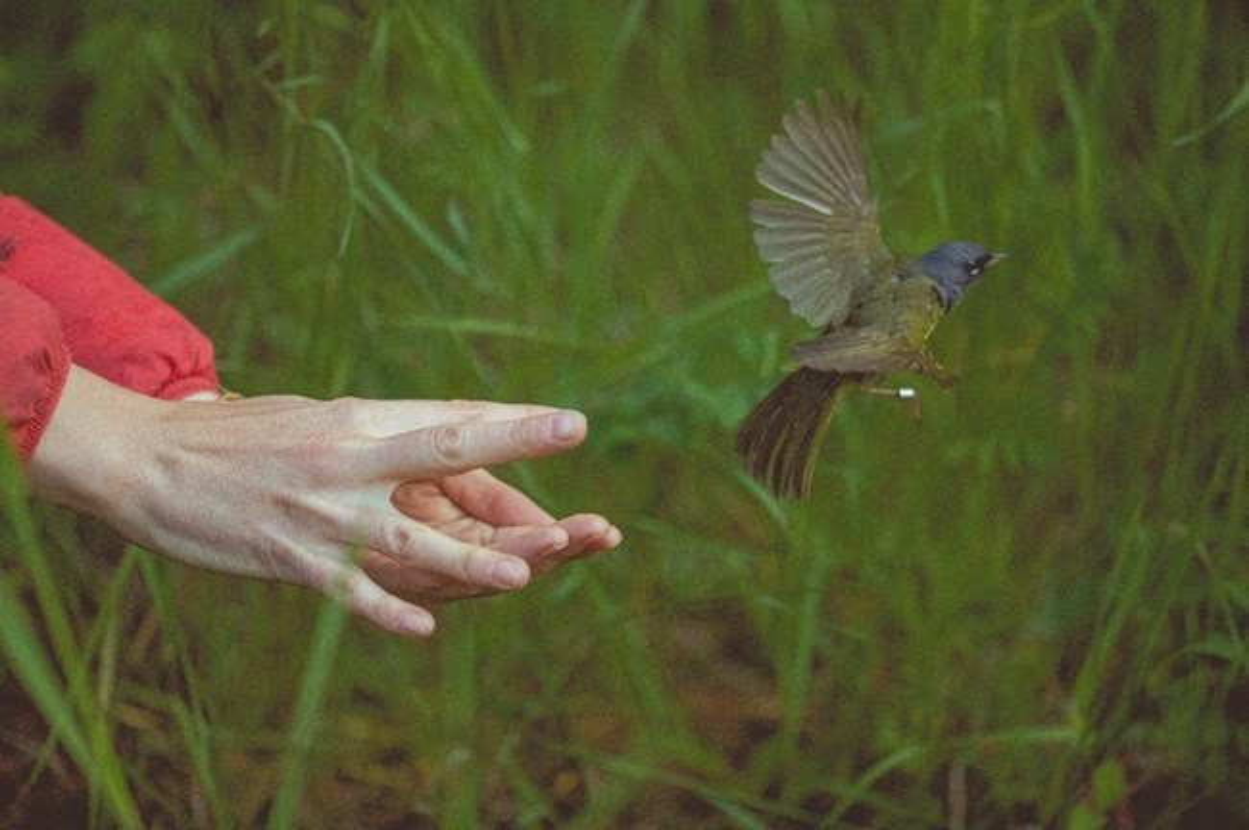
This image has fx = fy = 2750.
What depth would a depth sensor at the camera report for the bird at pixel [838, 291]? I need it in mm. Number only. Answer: 740
